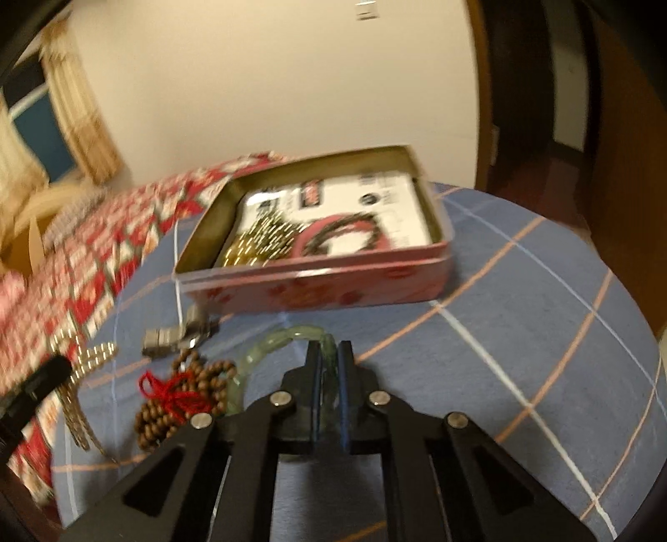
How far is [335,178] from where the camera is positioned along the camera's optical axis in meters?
0.258

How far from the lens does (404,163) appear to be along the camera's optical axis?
0.232 m

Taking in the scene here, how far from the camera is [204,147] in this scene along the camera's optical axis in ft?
5.068

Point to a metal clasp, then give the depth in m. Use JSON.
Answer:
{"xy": [175, 336], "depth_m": 0.178}

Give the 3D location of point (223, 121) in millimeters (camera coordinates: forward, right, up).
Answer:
(1324, -666, 1063)

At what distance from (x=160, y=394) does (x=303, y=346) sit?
9.8 centimetres

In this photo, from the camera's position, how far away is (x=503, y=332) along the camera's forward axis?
0.129 metres

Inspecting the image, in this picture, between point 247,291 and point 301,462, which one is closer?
point 301,462

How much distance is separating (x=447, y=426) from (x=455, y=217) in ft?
0.633

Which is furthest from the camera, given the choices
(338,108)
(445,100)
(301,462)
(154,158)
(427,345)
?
(154,158)

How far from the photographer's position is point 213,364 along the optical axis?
15.2 cm

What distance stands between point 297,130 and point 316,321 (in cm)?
139.3

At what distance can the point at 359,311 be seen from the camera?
16.9cm

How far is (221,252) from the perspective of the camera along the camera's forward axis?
0.781 ft

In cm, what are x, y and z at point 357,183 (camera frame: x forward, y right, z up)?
(25.4, 3.3, 10.7)

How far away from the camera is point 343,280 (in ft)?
0.497

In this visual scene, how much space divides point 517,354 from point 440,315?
5.8cm

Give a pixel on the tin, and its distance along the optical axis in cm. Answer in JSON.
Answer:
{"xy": [317, 288], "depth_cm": 16.0}

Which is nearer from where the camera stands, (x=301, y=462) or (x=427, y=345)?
(x=301, y=462)
